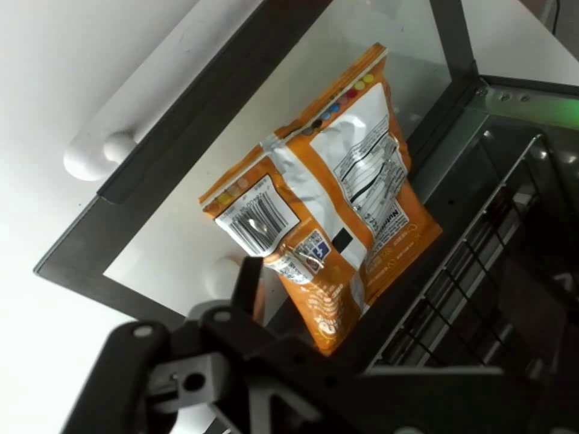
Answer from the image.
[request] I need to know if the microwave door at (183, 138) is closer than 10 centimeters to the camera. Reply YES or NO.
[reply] NO.
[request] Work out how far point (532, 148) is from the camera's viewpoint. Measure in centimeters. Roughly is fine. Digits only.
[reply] 33
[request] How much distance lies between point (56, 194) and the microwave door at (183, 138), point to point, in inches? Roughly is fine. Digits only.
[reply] 3
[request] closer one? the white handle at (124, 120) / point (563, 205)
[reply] white handle at (124, 120)
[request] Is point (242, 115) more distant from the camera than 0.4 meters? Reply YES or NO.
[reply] NO.
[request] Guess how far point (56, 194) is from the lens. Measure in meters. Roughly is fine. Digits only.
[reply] 0.23
